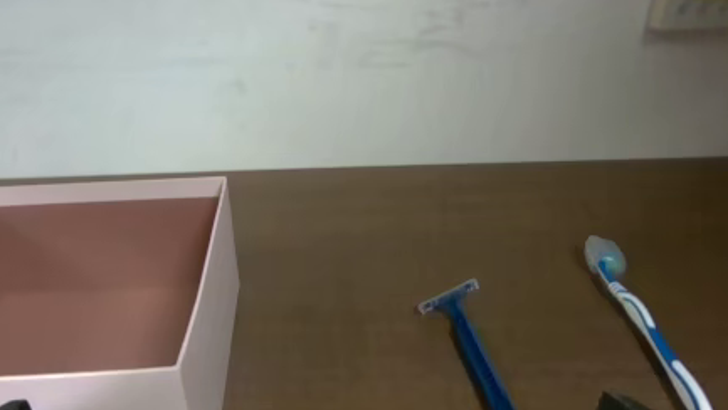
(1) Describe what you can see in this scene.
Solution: A brown wooden-looking surface stands against a pale wall. An open, empty-looking pink box is on the left, with a blue razor near the middle and a blue-and-white toothbrush on the right. Dark tips show at the bottom edge, probably parts of the gripper.
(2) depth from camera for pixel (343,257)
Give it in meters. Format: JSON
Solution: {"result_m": 0.458}
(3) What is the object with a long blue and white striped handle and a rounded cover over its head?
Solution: A toothbrush
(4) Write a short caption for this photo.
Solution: Grooming items beside an open box
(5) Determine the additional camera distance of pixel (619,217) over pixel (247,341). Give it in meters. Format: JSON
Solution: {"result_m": 0.172}
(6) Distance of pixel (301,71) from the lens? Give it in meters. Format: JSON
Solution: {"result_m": 0.582}
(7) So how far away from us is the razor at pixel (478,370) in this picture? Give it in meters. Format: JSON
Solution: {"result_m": 0.331}
